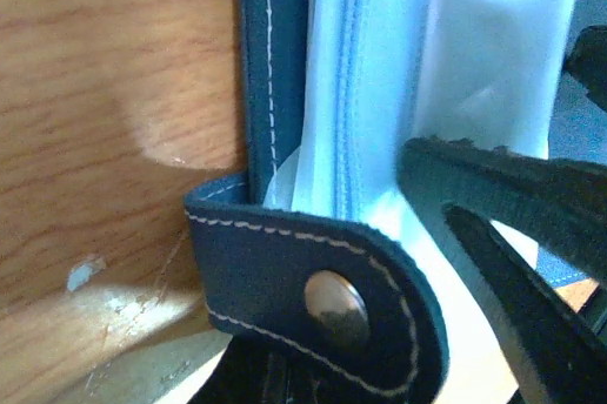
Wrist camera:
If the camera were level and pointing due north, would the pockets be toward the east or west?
east
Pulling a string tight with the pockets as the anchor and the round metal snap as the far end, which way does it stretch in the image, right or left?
left
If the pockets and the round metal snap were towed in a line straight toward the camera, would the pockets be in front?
no
